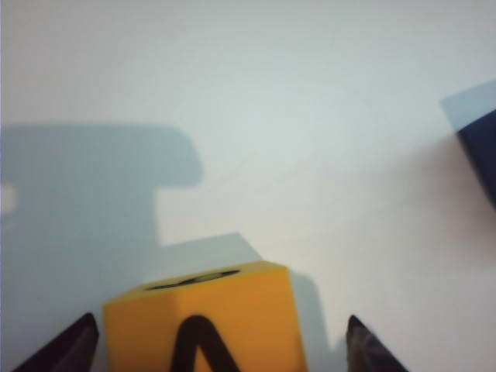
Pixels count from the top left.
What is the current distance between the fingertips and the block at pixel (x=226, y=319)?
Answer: 3 mm
